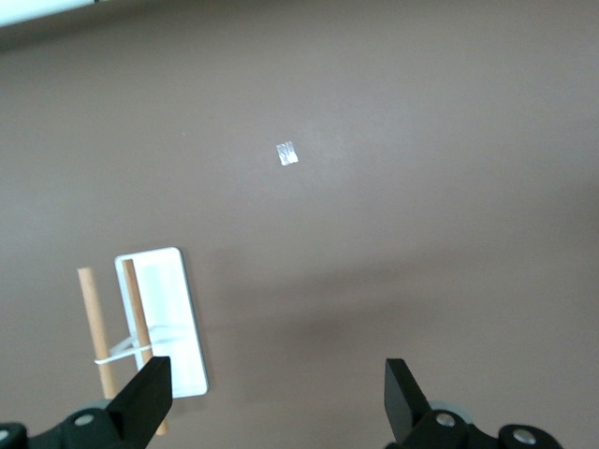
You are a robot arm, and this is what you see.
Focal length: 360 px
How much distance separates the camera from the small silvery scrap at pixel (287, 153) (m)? 0.534 m.
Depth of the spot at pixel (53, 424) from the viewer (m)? 0.599 m.
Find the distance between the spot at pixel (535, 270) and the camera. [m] 0.519 m.
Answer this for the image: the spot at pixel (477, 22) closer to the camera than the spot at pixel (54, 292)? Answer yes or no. Yes.
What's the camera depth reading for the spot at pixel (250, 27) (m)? 0.524 m.
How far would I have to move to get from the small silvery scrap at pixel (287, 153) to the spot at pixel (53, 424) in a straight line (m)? 0.590 m.
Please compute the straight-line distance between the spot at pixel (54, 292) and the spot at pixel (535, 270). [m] 0.741 m.
